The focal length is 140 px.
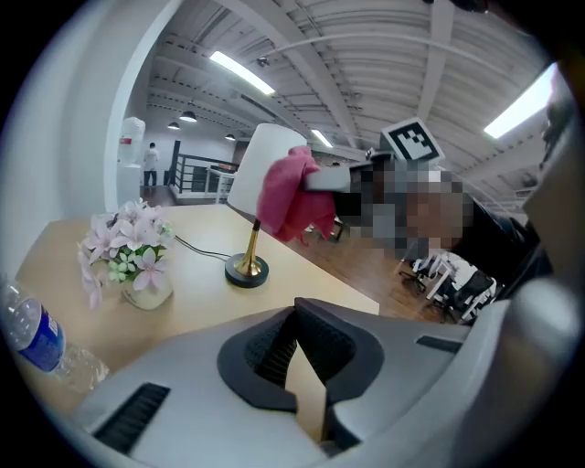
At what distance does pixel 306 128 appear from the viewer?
13.191 ft

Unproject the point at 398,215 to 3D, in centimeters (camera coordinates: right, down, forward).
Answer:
(13.2, -2.0, 14.7)

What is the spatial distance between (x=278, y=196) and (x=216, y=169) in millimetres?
3302

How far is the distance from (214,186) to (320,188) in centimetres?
378.9

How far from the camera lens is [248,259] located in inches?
14.44

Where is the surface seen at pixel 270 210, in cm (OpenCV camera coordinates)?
(-2.9, -2.6, 17.0)

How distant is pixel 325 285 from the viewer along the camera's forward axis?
458 millimetres

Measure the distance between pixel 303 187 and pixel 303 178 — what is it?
0.043ft

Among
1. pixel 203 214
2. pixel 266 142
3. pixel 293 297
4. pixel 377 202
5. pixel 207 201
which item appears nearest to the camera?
pixel 377 202

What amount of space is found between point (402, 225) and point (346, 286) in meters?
0.402

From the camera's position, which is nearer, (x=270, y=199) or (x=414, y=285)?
(x=270, y=199)

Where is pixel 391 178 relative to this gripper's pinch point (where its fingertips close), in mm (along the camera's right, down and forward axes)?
(106, -115, 24)

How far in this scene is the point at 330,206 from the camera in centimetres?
19.6

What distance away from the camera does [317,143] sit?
441.8cm

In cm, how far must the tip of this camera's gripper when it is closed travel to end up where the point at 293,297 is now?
29.3

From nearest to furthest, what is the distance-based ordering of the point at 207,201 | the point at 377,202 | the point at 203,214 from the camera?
1. the point at 377,202
2. the point at 203,214
3. the point at 207,201

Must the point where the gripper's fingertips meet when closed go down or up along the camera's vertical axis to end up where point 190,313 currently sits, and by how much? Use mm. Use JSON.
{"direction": "down", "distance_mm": 120}

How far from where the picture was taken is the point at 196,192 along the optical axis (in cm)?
296.4

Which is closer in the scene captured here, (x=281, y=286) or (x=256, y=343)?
(x=256, y=343)

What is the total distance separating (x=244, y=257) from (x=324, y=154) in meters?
5.085

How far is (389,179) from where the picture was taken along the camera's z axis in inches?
5.34

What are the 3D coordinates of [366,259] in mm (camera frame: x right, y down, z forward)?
(1591, 607, 2779)

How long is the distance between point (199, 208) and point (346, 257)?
8.382 feet

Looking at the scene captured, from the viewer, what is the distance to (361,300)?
43.1cm

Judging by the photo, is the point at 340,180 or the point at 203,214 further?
the point at 203,214

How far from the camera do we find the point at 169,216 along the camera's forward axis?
50.8cm

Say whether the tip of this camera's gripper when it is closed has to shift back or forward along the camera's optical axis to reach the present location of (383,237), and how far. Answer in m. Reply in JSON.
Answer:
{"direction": "forward", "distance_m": 0.047}
